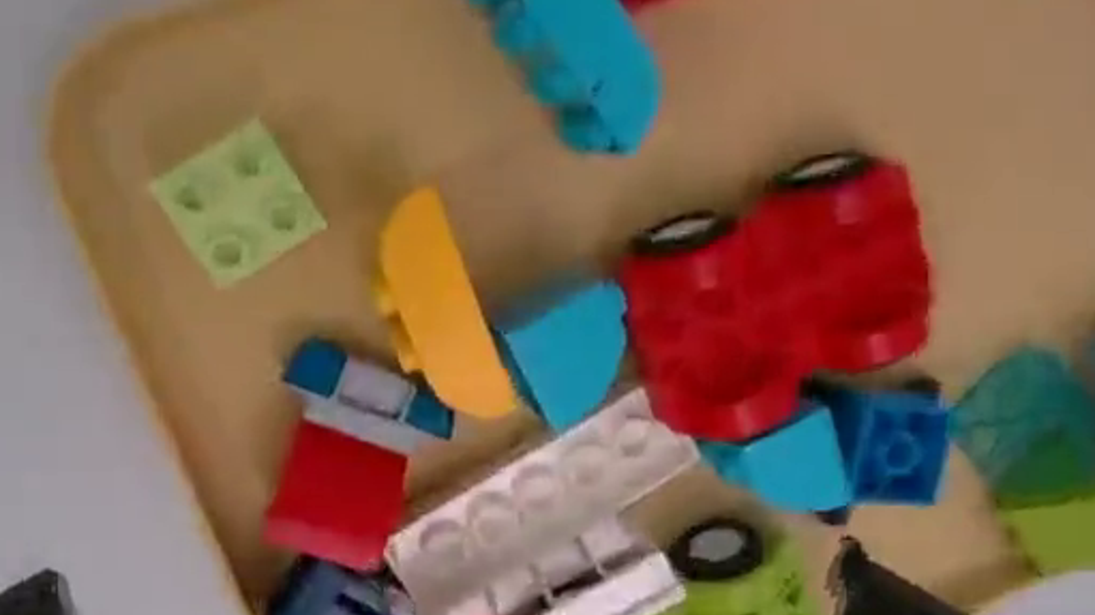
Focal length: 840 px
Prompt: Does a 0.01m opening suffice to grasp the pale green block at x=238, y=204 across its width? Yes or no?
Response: no

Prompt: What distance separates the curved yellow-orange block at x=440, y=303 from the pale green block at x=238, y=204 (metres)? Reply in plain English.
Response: Approximately 0.057m.

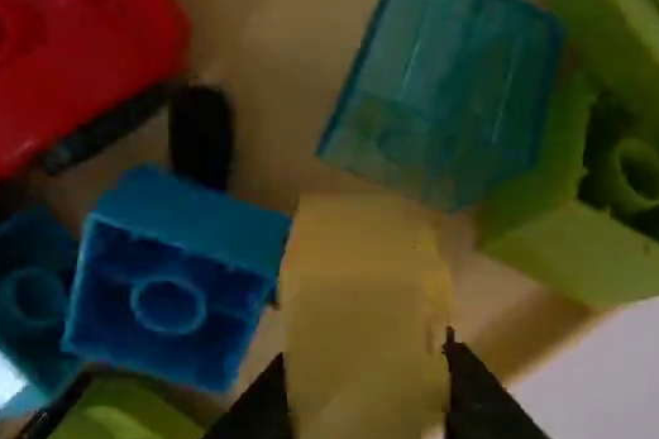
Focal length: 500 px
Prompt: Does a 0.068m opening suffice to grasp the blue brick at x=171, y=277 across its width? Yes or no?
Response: yes

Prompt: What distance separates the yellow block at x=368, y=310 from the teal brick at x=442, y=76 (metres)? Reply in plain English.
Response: Approximately 0.041m.

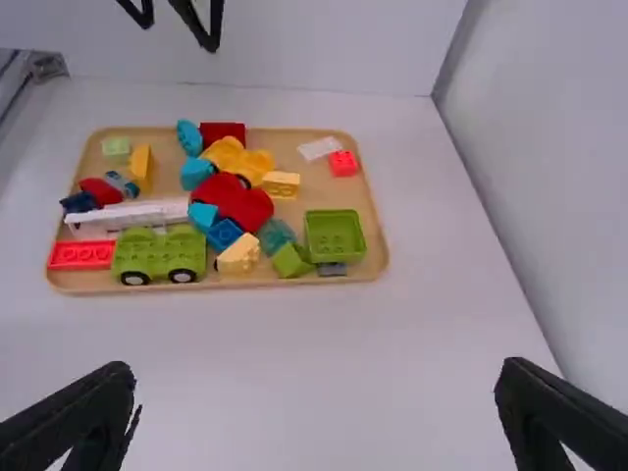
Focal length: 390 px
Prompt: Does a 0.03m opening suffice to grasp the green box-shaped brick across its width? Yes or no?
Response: no

